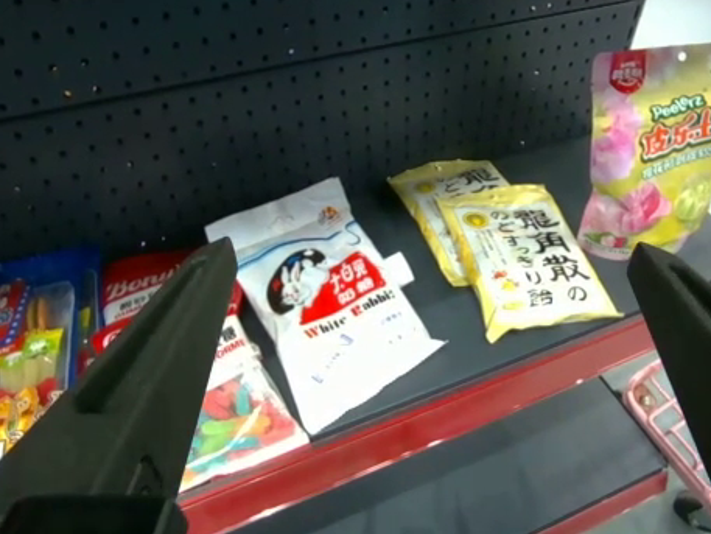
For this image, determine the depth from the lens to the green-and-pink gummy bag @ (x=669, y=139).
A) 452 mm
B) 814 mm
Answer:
A) 452 mm
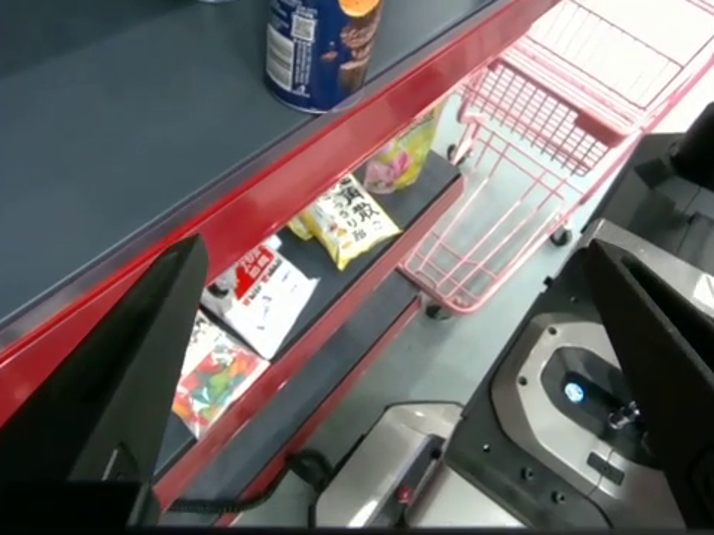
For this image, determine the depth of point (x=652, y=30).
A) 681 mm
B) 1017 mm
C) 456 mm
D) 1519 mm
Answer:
B) 1017 mm
